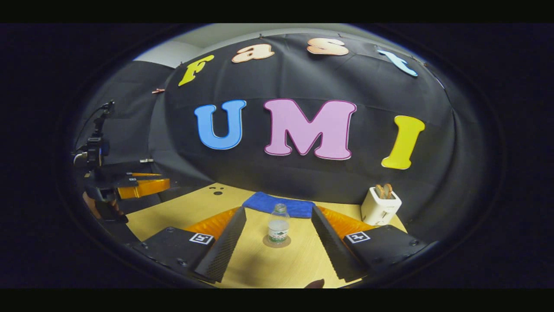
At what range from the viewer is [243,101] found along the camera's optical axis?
1.638 ft

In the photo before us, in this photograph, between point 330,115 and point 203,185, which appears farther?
point 203,185

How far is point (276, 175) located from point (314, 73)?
0.565m

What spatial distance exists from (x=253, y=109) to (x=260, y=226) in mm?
558

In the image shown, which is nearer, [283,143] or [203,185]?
[283,143]

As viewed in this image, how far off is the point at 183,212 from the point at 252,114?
0.637m

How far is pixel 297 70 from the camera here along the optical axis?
1.248 ft

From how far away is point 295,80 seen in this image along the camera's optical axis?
407mm

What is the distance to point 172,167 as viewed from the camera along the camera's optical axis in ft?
1.950

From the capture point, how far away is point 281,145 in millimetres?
551

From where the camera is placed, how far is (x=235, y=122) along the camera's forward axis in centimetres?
55.2

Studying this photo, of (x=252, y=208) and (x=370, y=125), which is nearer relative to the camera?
(x=370, y=125)

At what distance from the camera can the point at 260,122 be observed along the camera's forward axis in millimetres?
528

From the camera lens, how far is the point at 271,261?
29.6cm

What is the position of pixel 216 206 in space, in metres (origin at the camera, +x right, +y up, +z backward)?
(-0.312, -0.235, -0.588)

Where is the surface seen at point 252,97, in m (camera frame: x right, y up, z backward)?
(-0.110, 0.338, -0.486)

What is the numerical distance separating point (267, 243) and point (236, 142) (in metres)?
0.511

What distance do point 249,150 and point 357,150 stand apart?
0.482 m

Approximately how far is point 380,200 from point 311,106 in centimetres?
52.4

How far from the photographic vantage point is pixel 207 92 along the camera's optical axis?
509 millimetres

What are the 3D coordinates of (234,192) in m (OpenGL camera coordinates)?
(-0.254, -0.175, -0.730)
